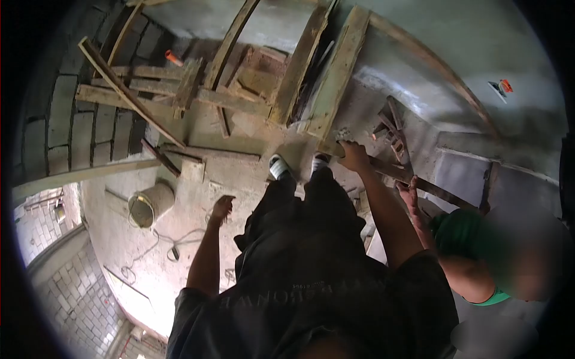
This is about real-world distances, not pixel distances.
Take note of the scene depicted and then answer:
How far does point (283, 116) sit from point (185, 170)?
3.598ft

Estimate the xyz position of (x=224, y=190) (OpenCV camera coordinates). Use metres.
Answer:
(-0.536, 0.080, 1.360)

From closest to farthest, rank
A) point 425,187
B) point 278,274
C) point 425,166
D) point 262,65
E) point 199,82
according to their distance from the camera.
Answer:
point 278,274 → point 199,82 → point 425,187 → point 262,65 → point 425,166

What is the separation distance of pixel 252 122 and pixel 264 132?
11.0 centimetres

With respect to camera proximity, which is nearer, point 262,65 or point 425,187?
point 425,187

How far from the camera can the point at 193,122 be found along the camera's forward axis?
3.879 ft

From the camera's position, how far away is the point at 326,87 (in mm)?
522

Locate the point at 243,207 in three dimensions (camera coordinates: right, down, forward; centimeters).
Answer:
(-39.4, 21.9, 141.3)

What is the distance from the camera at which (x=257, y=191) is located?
1.373m

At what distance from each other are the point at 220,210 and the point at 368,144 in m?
1.149

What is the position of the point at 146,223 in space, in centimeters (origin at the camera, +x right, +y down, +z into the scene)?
(-112.5, 33.4, 104.3)

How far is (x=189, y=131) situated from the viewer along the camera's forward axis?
1.195 metres

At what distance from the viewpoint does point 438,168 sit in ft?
4.181

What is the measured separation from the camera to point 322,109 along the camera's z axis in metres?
0.539

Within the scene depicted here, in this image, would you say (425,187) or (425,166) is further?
(425,166)

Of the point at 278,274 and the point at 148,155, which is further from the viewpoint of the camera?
the point at 148,155

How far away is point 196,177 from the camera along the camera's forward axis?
1.306 meters

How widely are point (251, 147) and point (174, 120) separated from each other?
0.663m

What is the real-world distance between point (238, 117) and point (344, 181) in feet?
3.046

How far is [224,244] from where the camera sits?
1437 mm

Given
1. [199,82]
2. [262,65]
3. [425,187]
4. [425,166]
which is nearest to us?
[199,82]

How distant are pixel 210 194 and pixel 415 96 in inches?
66.55

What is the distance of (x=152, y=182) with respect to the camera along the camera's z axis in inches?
51.42
